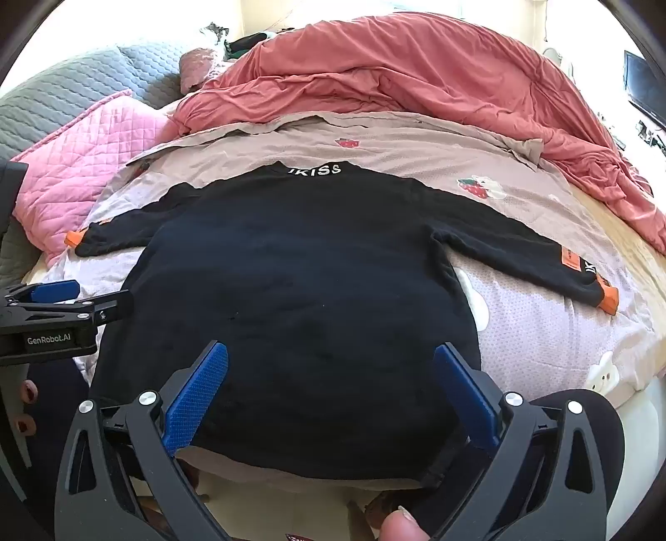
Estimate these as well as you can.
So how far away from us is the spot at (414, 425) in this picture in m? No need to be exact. The depth is 0.17 m.
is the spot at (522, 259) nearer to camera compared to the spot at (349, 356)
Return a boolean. false
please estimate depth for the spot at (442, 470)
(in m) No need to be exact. 0.15 m from the camera.
